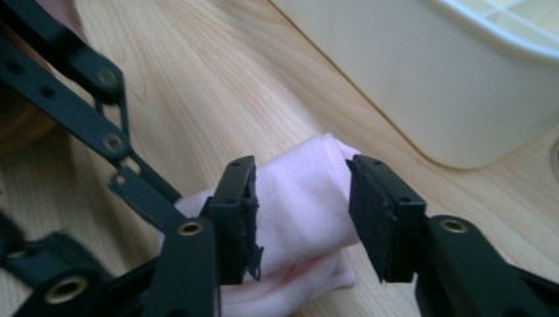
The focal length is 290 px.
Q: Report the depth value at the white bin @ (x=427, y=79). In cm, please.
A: approx. 12.7cm
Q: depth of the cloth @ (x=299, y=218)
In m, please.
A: approx. 0.111m
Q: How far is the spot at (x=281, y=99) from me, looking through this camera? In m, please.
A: approx. 0.185m
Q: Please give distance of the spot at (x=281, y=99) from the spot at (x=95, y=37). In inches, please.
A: approx. 6.6in
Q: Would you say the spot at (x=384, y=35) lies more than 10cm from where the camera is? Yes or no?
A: yes
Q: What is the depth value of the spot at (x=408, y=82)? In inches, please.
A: approx. 5.5in
